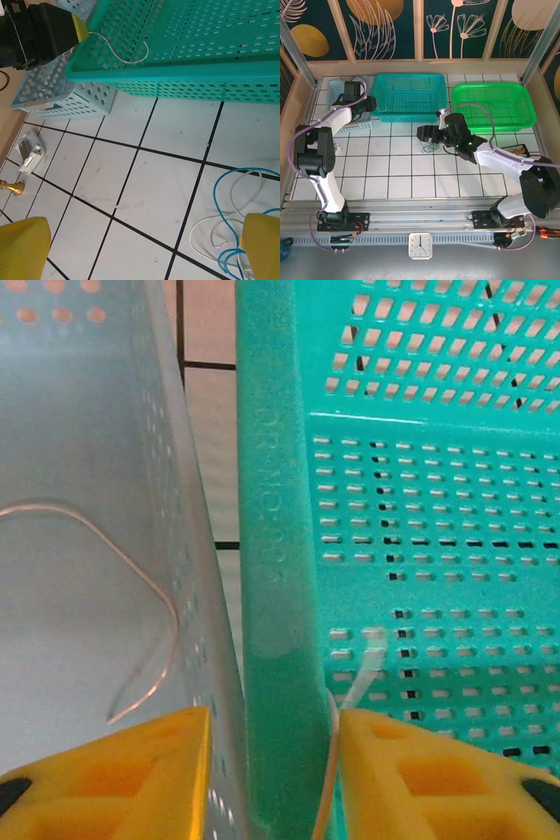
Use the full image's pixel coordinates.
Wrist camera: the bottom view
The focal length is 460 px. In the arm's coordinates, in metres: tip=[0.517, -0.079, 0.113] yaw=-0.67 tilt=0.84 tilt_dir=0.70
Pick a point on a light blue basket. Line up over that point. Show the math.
Light blue basket: pixel (35, 432)
Where the gripper would land: (272, 730)
Offset right in the image ≈ -0.087 m
Offset up in the image ≈ 0.126 m
Image right, in the arm's axes = (cos(yaw), sin(yaw)) = (cos(-0.67), sin(-0.67)) = (0.784, -0.621)
Image up, in the arm's axes = (-sin(yaw), cos(yaw)) = (0.621, 0.784)
Move = offset right × image right + offset up × image up = -0.087 × (0.784, -0.621) + 0.126 × (0.621, 0.784) = (0.010, 0.153) m
Goal = tip + move = (0.517, -0.079) + (0.010, 0.153) = (0.527, 0.074) m
Length of the move = √(0.010² + 0.153²) = 0.153 m
Lined up before the move (within 0.02 m)? 0.153 ≥ 0.02, so no
